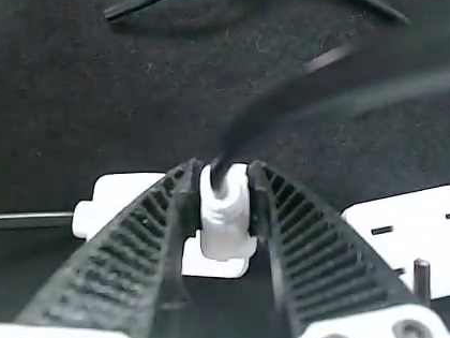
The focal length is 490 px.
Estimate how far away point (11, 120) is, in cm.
18.3
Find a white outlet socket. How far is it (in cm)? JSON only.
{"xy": [116, 195], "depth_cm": 15.2}
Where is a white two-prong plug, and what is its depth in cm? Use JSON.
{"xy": [223, 220], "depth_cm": 12.0}
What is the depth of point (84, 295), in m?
0.085
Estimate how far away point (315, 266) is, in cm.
9.4
